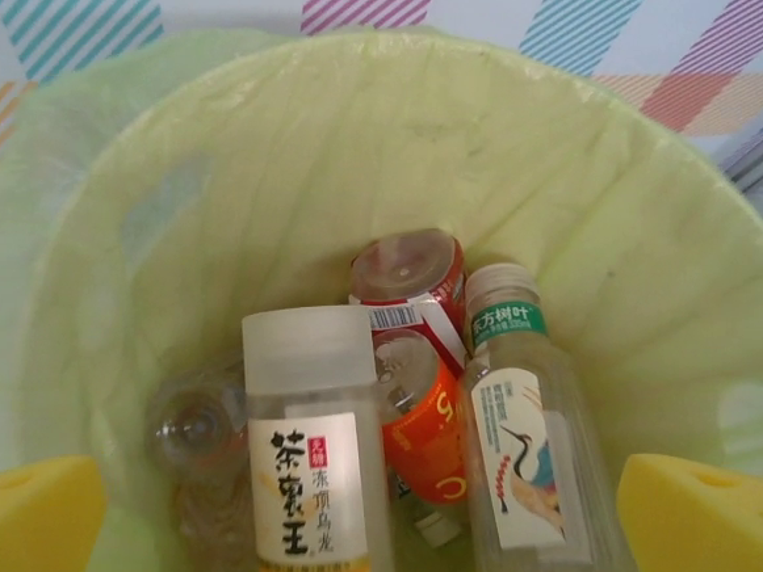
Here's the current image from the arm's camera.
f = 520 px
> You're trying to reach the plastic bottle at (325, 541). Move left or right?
left
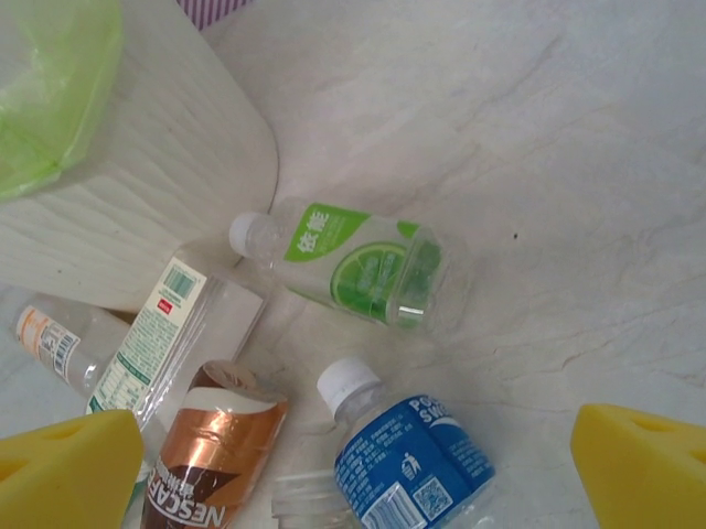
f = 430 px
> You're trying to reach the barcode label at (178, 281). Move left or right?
left
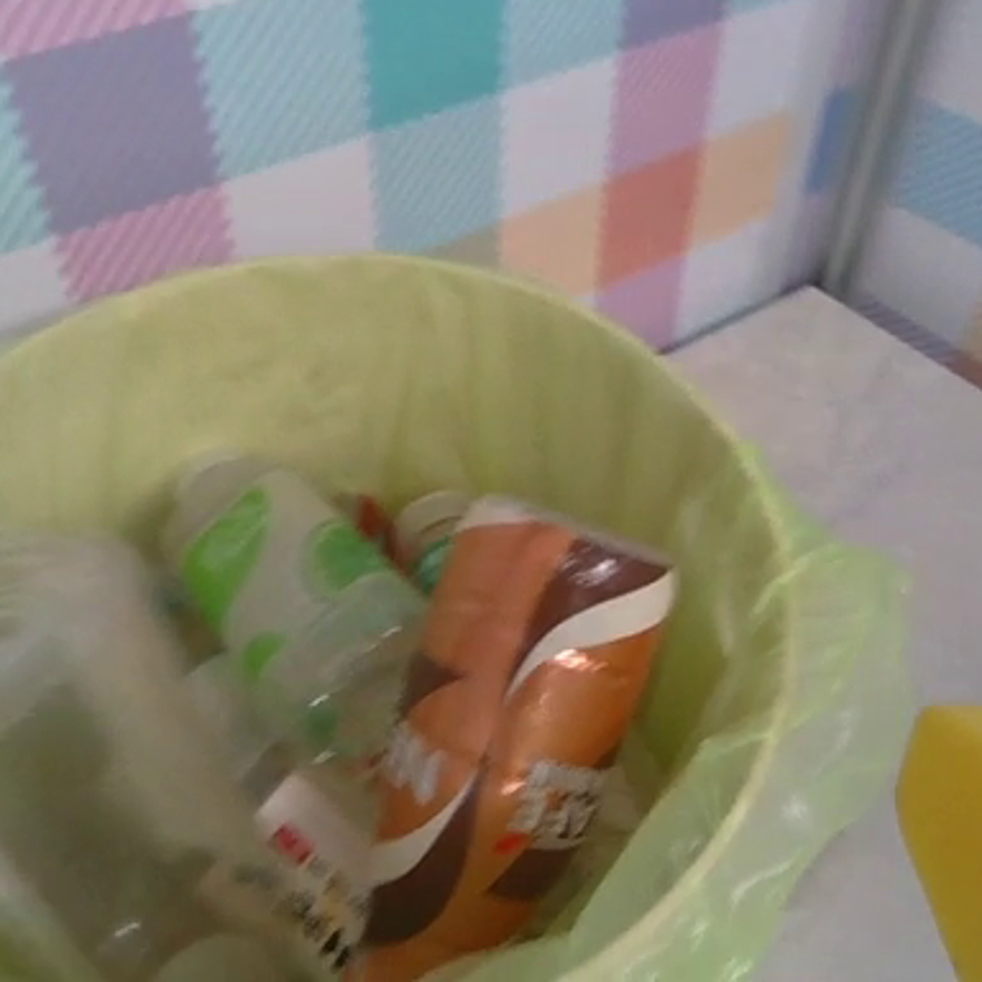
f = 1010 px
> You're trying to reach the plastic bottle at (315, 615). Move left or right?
left
